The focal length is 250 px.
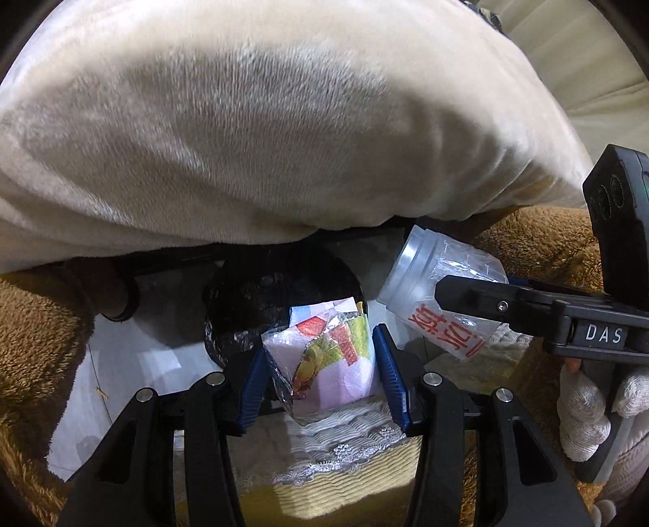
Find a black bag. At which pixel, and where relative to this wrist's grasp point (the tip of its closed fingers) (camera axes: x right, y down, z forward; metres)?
[280, 295], offset (-0.086, 0.012, 0.337)

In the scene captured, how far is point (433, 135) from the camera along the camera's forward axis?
0.367ft

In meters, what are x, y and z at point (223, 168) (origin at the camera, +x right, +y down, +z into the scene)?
(-0.044, -0.044, 0.094)

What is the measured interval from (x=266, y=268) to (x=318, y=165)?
36.3cm

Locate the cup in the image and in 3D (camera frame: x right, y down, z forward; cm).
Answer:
(420, 288), at (5.4, 1.0, 13.7)

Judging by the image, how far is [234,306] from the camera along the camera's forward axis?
0.434 m

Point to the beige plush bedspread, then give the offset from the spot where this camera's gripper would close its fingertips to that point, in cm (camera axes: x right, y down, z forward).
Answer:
(264, 121), offset (-2.3, -9.1, -5.1)

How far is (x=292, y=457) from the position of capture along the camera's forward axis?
219mm

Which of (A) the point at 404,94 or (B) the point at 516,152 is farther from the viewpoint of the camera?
(B) the point at 516,152

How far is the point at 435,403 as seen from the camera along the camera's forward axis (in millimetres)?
64

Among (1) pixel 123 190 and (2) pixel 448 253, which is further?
(2) pixel 448 253

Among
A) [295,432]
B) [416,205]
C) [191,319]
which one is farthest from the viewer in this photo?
[191,319]

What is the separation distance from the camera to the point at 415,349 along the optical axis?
596 millimetres

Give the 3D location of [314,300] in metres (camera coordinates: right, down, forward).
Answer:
(-0.021, 0.052, 0.445)

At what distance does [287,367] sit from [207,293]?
28.6 centimetres

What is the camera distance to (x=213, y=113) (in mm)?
68

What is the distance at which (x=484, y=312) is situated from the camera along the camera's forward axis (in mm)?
102

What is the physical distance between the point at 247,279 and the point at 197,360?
0.191 meters

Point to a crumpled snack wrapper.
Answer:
(328, 360)

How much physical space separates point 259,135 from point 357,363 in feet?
0.328

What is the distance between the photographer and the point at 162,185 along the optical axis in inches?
3.44
